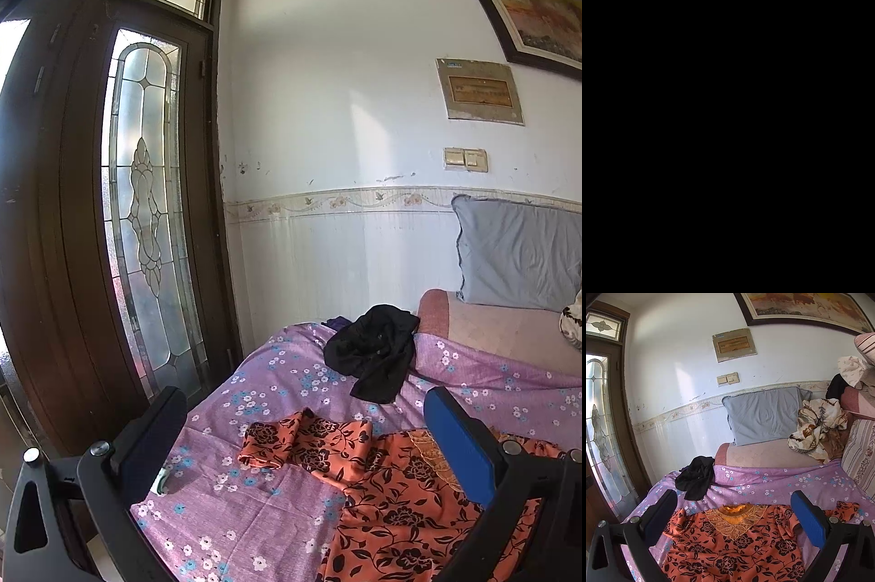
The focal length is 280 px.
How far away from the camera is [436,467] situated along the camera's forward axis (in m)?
0.42

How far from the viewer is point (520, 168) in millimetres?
701

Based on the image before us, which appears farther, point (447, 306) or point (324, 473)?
point (447, 306)

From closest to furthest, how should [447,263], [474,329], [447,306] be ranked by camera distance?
[474,329], [447,306], [447,263]

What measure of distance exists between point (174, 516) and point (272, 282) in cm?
106.9

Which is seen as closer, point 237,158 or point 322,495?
point 322,495

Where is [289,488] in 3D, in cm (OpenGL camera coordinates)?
(-0.7, -36.7, -43.0)

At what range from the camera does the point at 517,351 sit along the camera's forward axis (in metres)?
0.61

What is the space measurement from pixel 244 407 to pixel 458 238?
87.3 cm

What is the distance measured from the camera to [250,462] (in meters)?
0.48

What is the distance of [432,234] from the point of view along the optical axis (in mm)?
922

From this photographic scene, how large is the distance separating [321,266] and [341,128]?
23.26 inches

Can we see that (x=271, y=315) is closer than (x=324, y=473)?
No

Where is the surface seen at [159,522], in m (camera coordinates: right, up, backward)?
(-0.240, -0.401, -0.324)

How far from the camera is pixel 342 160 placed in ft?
3.34

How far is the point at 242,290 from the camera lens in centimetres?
136.2

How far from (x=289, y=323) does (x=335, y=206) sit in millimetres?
584

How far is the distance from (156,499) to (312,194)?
44.63 inches

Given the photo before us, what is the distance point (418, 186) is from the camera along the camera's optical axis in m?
0.91

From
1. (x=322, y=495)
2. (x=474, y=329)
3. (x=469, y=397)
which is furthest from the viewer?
(x=474, y=329)

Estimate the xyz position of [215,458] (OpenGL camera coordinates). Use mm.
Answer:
(-166, -357, -506)

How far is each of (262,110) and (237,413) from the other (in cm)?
123.9

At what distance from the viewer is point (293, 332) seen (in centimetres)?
106.1
